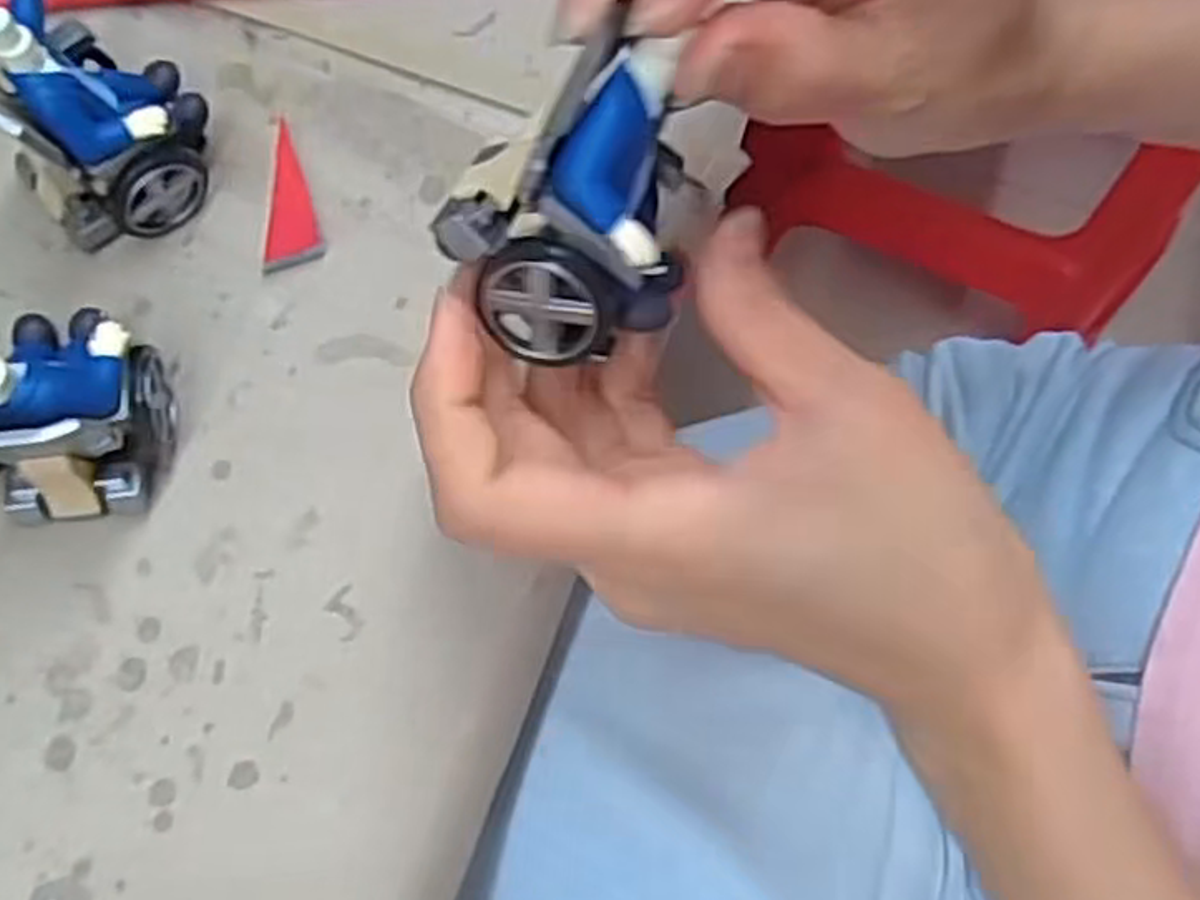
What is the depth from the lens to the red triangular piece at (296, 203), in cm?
30.9
